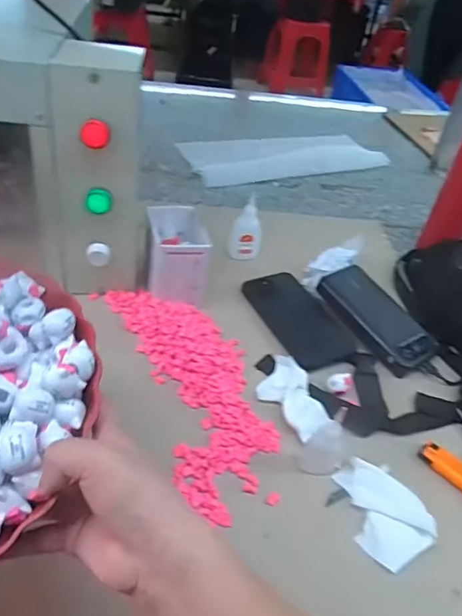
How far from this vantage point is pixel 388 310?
65.1cm

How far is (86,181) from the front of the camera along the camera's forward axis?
0.540 m

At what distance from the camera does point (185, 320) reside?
60.0 centimetres

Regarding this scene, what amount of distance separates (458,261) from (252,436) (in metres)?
0.416

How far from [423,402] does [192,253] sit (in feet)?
1.008

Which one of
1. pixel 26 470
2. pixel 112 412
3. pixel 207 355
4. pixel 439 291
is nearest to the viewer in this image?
pixel 26 470

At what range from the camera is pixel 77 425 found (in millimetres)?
348

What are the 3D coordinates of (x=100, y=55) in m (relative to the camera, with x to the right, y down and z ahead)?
(-0.129, -0.251, 0.495)

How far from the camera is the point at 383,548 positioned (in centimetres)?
45.4

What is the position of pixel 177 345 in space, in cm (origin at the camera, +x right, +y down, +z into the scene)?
(-6.0, 4.2, 58.2)

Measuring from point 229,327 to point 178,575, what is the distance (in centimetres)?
37.2

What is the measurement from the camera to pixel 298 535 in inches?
18.29

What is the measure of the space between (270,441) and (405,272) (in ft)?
1.226

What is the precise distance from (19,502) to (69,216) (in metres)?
0.342

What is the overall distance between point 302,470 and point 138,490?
255mm

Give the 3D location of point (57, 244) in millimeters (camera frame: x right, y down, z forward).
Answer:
(-203, -74, 594)

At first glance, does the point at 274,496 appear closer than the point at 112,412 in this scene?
No

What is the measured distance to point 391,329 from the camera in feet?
2.078

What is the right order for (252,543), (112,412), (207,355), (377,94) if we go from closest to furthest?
(112,412) → (252,543) → (207,355) → (377,94)

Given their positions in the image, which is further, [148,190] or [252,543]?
[148,190]

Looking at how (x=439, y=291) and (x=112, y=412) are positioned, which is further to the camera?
(x=439, y=291)

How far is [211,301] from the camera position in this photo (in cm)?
65.0

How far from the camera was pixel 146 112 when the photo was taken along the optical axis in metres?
1.098
